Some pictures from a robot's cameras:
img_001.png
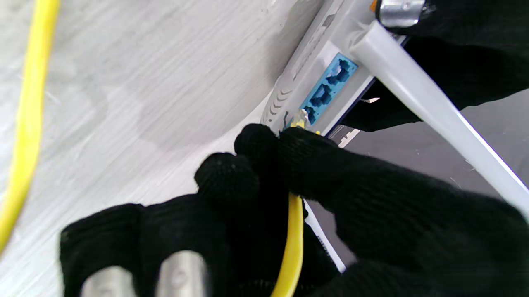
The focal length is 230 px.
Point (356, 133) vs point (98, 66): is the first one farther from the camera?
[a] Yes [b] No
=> [a]
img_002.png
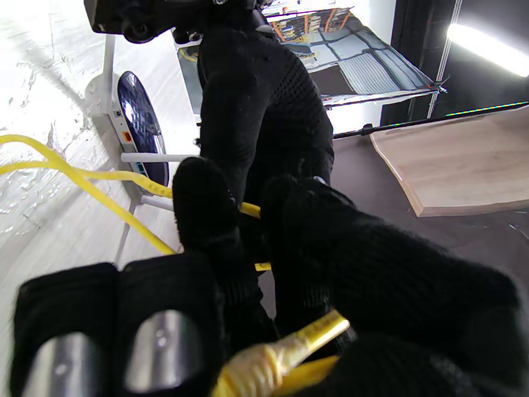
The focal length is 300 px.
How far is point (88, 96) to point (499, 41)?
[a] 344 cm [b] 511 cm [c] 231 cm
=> [a]
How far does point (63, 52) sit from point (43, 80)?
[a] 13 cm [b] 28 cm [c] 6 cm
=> [c]
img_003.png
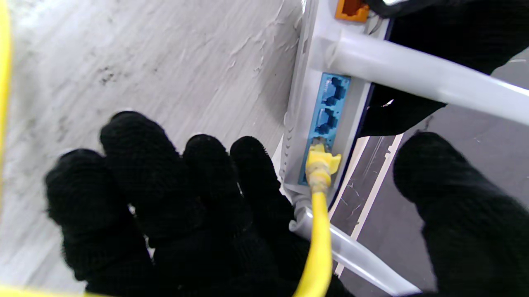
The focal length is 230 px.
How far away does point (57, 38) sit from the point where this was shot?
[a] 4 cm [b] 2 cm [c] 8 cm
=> [c]
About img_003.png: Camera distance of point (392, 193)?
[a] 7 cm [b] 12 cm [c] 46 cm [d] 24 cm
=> [c]
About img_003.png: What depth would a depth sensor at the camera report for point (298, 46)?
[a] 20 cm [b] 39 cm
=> [a]
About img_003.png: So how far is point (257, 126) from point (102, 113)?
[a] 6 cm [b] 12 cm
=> [b]
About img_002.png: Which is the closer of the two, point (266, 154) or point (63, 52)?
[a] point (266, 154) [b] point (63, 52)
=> [a]
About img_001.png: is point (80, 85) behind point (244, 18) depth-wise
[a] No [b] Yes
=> [a]
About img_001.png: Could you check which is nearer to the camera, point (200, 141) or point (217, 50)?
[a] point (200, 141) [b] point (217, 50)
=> [b]
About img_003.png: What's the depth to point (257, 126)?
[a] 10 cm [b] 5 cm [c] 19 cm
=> [c]
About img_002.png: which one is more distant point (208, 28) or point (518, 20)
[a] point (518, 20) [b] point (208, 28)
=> [a]
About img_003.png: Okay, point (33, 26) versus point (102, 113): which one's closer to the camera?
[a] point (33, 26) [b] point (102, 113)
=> [a]
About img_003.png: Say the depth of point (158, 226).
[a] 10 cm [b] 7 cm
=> [b]
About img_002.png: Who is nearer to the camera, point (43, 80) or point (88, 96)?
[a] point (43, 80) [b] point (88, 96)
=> [a]
